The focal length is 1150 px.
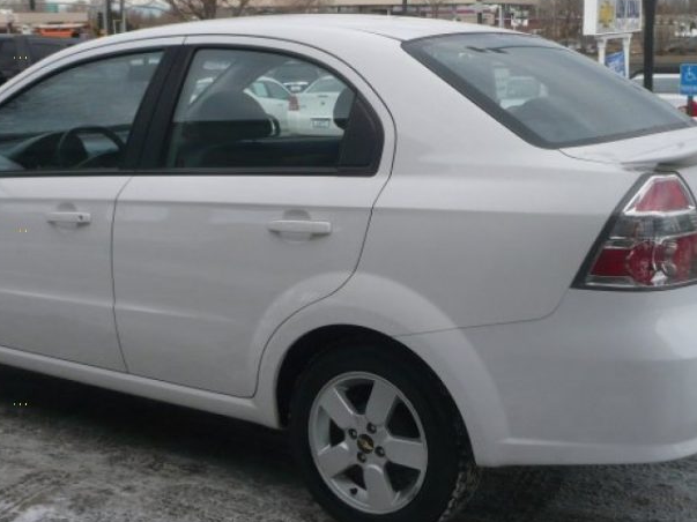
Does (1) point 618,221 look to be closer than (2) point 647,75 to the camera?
Yes

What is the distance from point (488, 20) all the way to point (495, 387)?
3120cm

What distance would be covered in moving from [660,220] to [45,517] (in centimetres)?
234

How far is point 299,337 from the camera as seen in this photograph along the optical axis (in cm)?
387

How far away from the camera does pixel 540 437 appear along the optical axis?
3.47 m

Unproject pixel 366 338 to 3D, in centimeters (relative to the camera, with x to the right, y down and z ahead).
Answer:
(6, 25, 376)

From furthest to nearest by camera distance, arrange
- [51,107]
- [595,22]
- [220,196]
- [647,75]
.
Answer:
[595,22] > [647,75] > [51,107] > [220,196]

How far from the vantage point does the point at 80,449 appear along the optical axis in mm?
4820

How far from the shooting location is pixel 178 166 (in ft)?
14.1

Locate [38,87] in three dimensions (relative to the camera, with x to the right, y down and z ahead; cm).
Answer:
(-133, -75, 492)

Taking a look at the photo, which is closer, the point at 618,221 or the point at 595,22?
the point at 618,221

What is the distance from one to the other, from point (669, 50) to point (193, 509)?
223ft

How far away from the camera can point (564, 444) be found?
3.45 m

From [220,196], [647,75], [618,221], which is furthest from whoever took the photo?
[647,75]

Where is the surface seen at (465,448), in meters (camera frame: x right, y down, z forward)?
(0.37, 0.59, 3.64)

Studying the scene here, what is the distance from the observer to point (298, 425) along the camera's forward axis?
396 centimetres

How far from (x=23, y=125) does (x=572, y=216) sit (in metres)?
2.64

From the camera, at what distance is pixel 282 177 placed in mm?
3974

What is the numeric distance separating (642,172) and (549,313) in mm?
494

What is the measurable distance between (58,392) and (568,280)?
3.19 meters

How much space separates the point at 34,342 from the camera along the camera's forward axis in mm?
4795

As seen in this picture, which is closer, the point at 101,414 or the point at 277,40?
the point at 277,40

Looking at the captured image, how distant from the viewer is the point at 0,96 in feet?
16.6
